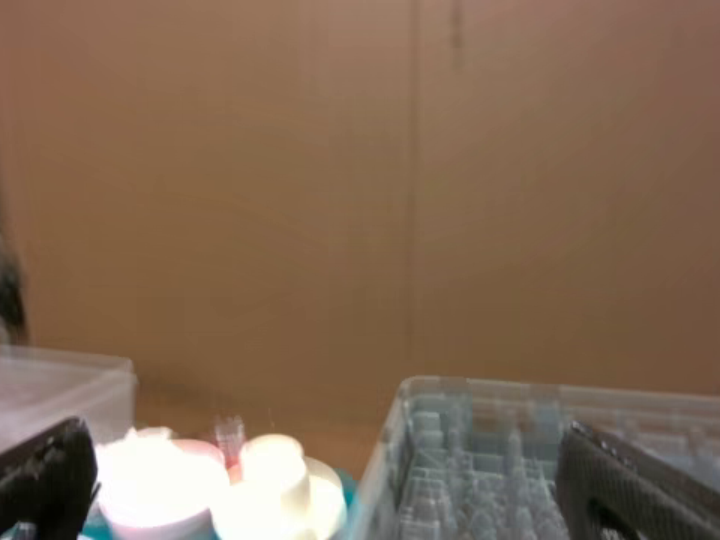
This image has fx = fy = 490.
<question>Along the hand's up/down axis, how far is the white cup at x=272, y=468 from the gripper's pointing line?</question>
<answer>Down by 25.9 cm.</answer>
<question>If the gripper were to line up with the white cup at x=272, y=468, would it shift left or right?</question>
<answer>Left.</answer>
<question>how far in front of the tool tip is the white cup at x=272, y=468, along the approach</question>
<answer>23.6 cm.</answer>
